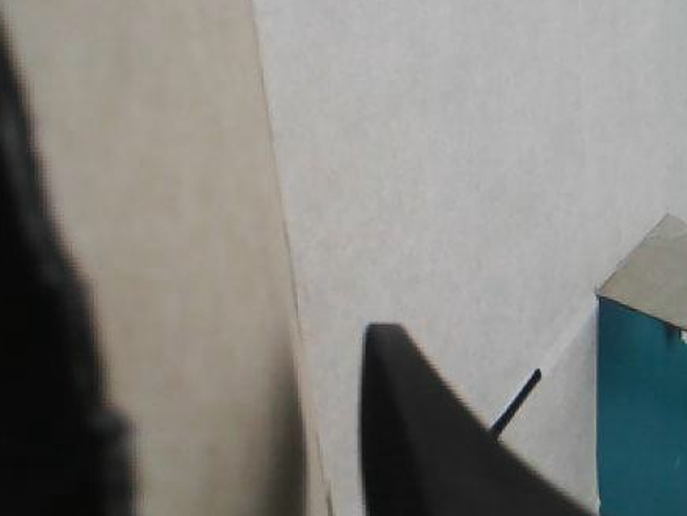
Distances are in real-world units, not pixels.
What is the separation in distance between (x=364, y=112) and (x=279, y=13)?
0.115ft

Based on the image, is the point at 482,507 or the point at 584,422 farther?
the point at 584,422

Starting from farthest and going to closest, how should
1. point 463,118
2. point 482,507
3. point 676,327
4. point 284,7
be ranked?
1. point 676,327
2. point 463,118
3. point 284,7
4. point 482,507

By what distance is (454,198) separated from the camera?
210 mm

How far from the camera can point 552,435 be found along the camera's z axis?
294 mm

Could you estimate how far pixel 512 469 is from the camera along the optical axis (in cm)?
8.1

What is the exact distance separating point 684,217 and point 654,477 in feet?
0.448

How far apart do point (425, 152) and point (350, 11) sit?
0.153 feet

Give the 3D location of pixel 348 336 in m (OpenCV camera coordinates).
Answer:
(0.001, 0.018, 0.178)

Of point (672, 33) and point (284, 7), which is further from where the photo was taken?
point (672, 33)

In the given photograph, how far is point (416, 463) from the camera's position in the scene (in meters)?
0.082

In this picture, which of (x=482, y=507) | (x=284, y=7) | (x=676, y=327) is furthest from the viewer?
(x=676, y=327)

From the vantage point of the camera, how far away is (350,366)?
180mm

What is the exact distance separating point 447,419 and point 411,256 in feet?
0.351

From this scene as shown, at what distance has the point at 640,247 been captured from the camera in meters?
0.359

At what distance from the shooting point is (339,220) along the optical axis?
0.555 feet

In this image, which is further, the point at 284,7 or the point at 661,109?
the point at 661,109

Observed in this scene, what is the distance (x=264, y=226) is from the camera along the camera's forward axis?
14.1 cm

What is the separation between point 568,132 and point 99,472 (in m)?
0.231

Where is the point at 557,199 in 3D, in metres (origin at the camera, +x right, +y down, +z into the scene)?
(0.074, -0.020, 0.274)

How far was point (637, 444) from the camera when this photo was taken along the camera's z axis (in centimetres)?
39.6

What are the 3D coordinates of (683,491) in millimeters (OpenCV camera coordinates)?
(201, 138, 497)

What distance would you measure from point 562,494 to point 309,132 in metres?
0.096
